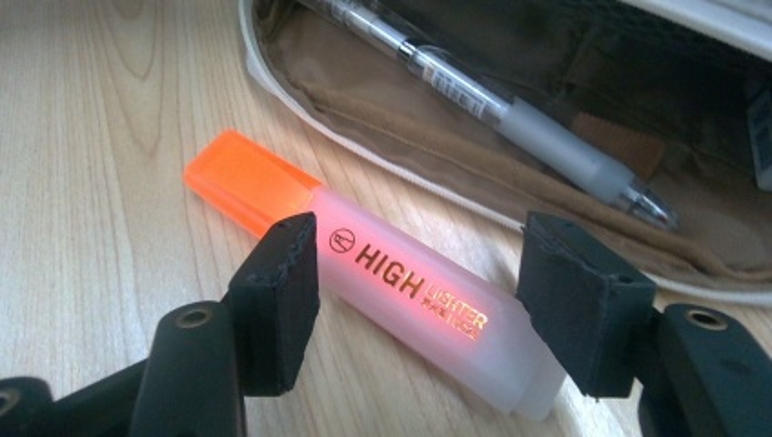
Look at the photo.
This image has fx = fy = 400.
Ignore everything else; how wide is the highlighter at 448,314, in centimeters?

approx. 2.4 cm

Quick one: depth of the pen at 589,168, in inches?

approx. 4.6 in

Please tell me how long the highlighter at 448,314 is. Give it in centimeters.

approx. 12.1 cm

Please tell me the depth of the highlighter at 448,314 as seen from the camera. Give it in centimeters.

approx. 10.1 cm

